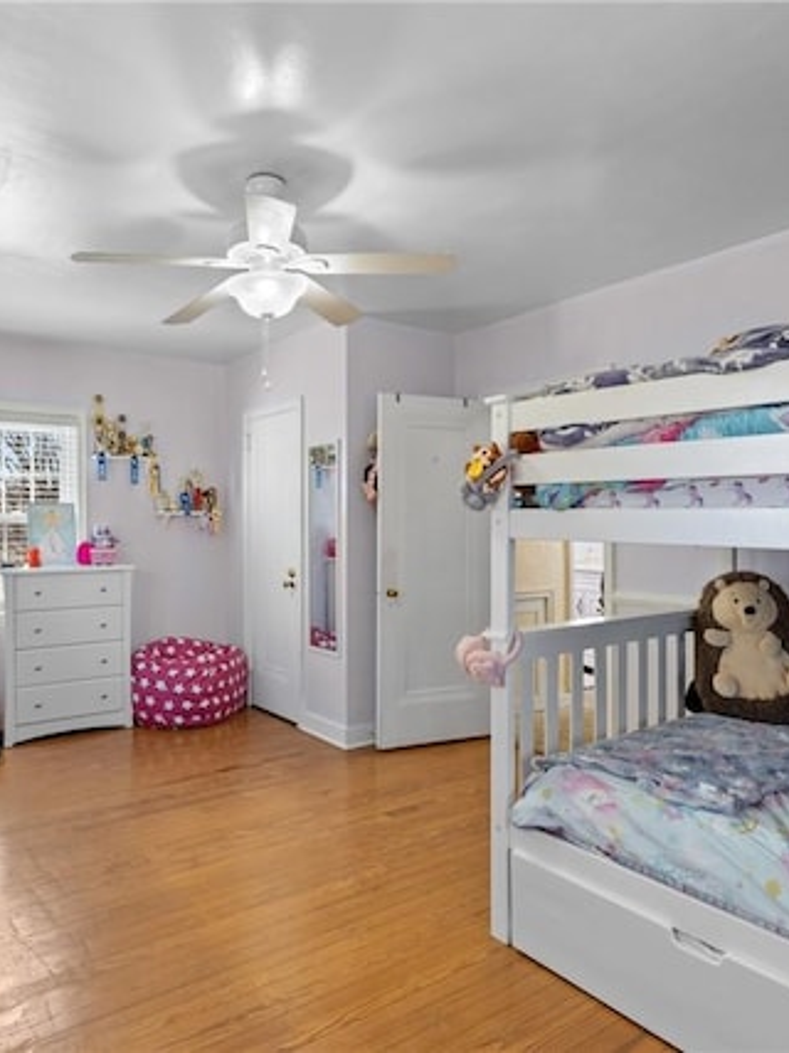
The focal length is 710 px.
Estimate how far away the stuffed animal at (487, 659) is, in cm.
222.9
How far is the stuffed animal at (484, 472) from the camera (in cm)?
221.1
